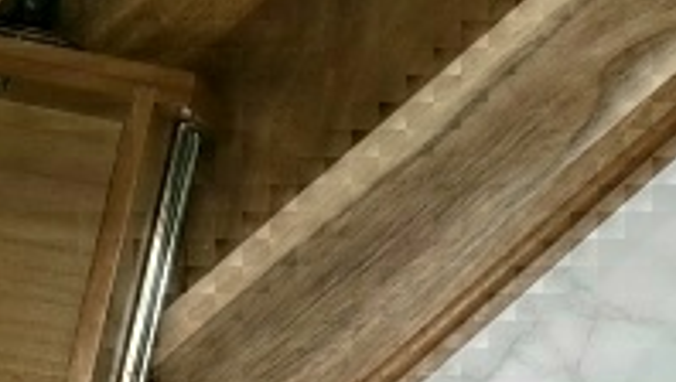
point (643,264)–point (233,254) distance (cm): 17.0
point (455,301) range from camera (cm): 43.2
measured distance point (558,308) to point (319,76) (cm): 13.9
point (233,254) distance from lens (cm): 43.7
